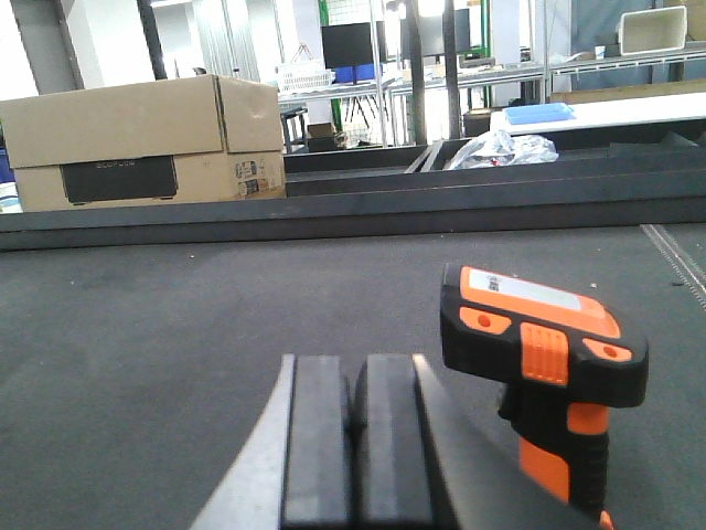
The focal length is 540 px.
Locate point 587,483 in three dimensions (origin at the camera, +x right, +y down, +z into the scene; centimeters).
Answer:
(12.3, 12.1, 28.3)

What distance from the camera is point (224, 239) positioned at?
3.335 feet

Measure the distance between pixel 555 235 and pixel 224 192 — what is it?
58.2 cm

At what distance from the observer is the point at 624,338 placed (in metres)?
0.261

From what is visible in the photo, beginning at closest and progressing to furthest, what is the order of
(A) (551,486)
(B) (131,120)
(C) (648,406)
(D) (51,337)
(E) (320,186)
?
(A) (551,486) → (C) (648,406) → (D) (51,337) → (B) (131,120) → (E) (320,186)

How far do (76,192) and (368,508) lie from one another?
1.164 m

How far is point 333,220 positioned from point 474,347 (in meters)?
0.706

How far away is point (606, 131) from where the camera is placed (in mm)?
1747

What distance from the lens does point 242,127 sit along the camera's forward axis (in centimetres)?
104.0

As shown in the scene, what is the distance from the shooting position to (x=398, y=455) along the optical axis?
0.083 m

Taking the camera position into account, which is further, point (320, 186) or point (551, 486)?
point (320, 186)

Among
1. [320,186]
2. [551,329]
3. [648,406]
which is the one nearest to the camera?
[551,329]

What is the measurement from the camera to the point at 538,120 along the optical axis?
6.732ft

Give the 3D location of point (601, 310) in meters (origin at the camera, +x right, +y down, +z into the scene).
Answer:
(0.127, 0.031, 0.274)

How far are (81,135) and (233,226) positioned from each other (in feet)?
1.137

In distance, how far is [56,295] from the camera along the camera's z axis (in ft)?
2.855

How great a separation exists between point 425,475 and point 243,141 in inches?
40.05

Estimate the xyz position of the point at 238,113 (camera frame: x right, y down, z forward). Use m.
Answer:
(-0.207, -0.254, 1.026)

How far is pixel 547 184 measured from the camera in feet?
2.751

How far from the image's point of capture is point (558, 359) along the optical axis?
252 millimetres

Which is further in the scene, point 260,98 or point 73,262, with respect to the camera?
point 260,98

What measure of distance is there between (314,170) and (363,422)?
71.34 inches

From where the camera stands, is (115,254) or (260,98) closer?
(115,254)
